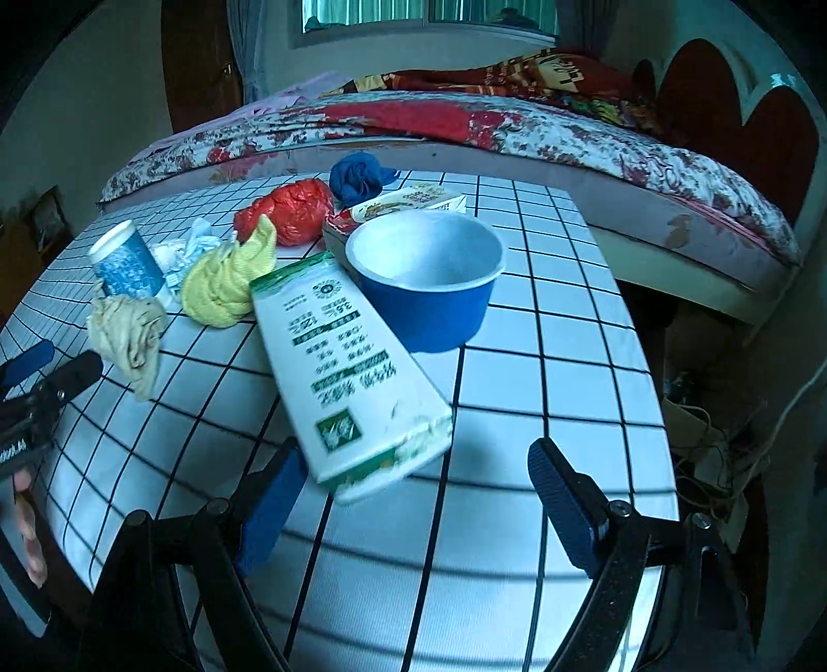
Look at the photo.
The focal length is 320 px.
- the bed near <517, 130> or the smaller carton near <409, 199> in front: the smaller carton
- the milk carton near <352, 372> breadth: 2 inches
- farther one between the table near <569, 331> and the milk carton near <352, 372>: the table
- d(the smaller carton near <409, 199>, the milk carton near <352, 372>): 7 inches
